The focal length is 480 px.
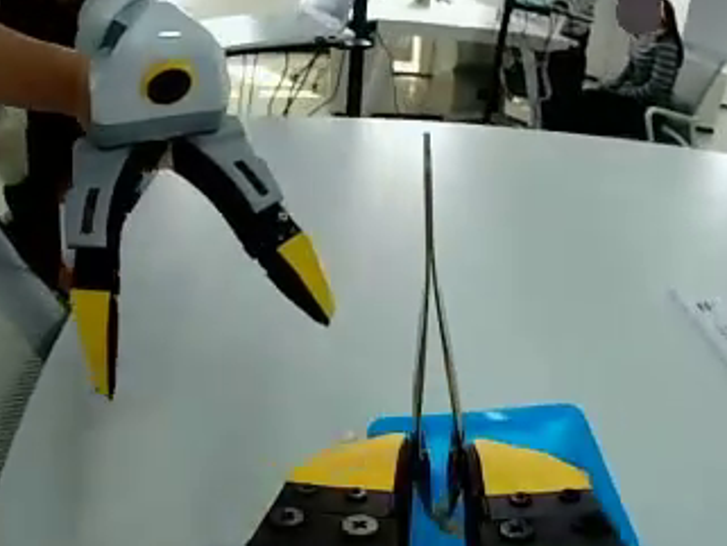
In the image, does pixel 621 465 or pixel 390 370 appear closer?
pixel 621 465

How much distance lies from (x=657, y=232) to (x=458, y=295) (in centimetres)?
30.8

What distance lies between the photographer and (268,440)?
0.290 meters

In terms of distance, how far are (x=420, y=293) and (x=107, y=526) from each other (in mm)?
308

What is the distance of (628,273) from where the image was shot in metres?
0.446

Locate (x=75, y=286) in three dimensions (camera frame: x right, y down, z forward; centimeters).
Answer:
(-13.9, 1.0, 20.0)

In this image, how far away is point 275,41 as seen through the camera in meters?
0.750

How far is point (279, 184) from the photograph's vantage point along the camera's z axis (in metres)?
0.565

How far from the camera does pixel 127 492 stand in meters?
0.247

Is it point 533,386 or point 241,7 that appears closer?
point 533,386

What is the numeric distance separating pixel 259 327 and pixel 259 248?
133mm

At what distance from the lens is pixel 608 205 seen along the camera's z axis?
568 millimetres

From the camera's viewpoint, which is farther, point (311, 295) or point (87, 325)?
point (311, 295)

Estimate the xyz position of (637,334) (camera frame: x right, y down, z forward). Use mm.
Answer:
(238, 59, 372)

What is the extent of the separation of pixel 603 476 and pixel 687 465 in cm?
11.3

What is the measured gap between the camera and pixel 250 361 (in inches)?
13.51

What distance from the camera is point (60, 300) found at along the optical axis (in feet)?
1.199

